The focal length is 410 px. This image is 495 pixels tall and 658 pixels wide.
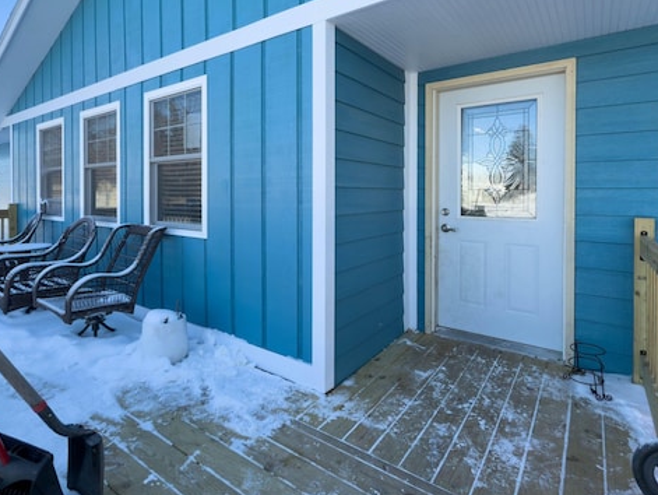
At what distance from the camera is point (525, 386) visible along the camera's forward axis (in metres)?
2.65

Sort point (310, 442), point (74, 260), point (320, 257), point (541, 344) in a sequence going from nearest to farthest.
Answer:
point (310, 442), point (320, 257), point (541, 344), point (74, 260)

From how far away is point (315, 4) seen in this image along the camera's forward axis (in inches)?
99.3

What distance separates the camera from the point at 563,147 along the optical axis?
2.98 metres

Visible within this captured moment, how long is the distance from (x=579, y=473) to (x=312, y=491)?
1.16 metres

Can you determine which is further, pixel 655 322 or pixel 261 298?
pixel 261 298

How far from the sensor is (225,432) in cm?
210

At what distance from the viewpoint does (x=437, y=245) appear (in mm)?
3582

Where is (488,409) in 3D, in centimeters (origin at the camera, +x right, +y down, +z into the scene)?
(89, 90, 238)

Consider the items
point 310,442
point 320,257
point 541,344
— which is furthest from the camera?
point 541,344

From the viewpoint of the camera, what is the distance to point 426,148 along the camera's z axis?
347cm

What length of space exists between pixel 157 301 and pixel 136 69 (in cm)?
225

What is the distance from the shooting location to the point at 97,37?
4379 millimetres

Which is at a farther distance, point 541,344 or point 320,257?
point 541,344

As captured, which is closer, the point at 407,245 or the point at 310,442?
the point at 310,442

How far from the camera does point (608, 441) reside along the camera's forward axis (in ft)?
6.85

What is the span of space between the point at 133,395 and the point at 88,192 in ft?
10.4

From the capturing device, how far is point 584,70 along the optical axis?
2799 millimetres

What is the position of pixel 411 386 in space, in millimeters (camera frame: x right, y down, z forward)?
(516, 875, 2648)

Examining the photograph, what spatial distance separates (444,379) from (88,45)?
505cm

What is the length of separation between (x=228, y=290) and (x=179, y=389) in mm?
843

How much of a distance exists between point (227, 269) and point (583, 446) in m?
2.43

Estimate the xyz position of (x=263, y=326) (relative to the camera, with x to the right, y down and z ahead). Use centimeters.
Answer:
(-47, 56, 294)
